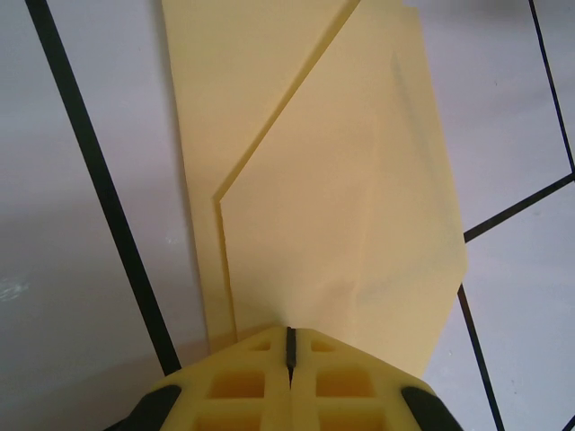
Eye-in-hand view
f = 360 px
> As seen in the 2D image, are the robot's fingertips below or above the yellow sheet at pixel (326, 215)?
In the 2D image, the robot's fingertips are below the yellow sheet at pixel (326, 215).
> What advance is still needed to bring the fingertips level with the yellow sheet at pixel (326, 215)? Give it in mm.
26 mm forward.
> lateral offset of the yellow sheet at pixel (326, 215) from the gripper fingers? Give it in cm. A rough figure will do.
1 cm to the right, more or less.
